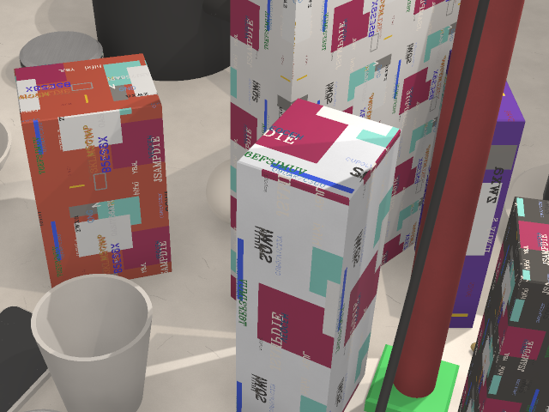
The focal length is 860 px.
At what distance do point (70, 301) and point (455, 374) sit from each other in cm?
26.8

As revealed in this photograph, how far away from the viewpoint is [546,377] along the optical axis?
0.434m

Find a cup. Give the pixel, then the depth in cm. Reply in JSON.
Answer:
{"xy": [93, 331], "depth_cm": 59.2}

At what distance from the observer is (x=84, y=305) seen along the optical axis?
0.578m

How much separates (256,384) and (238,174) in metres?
0.165

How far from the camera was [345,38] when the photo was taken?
0.518 meters

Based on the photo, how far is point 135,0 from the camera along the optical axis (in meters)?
0.860

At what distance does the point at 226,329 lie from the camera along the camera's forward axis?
64.5 centimetres

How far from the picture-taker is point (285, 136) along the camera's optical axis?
472 millimetres

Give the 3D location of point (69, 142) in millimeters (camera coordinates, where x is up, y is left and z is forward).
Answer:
(43, 140, 588)

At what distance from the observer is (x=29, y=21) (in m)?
1.011

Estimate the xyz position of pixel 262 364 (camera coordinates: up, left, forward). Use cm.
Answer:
(-9.9, 0.7, 54.1)

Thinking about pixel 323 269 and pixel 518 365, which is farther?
pixel 323 269

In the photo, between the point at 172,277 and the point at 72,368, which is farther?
the point at 172,277

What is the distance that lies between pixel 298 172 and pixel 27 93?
0.243m

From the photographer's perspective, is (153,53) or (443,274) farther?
(153,53)

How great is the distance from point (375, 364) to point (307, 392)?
102mm

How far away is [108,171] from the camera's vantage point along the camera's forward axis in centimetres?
61.2

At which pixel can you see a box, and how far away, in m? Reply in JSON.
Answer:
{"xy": [310, 257], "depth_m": 0.467}
